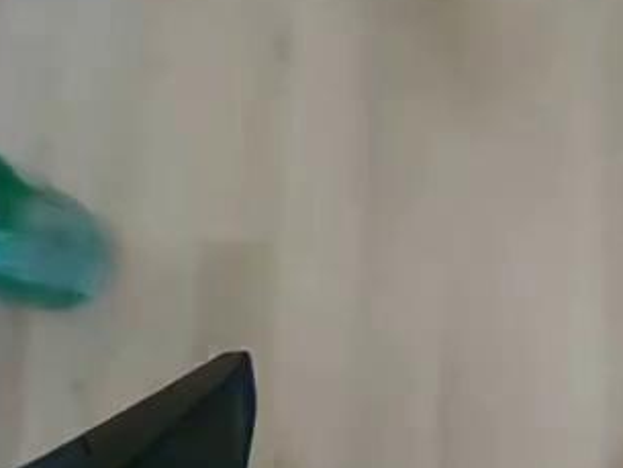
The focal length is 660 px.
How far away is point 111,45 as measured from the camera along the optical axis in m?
0.440

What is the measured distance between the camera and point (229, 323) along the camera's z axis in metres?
0.391

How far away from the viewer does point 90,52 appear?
1.446ft

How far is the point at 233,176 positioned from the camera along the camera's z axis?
0.411m

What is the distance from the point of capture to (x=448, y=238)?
15.18 inches

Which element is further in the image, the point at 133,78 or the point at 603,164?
the point at 133,78

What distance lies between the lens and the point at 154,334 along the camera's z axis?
0.395 metres

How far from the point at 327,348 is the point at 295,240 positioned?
67mm

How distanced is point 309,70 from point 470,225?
139mm

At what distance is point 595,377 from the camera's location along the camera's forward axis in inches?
14.06

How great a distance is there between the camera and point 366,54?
0.418 m

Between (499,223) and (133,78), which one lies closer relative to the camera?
(499,223)

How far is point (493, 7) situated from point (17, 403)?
370mm

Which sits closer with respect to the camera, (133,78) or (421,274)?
(421,274)

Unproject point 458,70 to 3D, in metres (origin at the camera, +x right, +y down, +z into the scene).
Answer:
(0.092, -0.101, 0.408)

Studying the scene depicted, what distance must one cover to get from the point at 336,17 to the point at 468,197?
0.467ft

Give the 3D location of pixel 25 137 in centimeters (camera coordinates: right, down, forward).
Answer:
(-17.1, -5.7, 43.3)

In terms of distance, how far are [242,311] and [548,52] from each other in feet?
0.806

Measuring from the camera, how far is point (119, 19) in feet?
1.456

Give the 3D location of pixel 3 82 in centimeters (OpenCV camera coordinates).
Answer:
(-18.8, -9.2, 44.4)

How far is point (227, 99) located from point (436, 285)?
17.1 cm
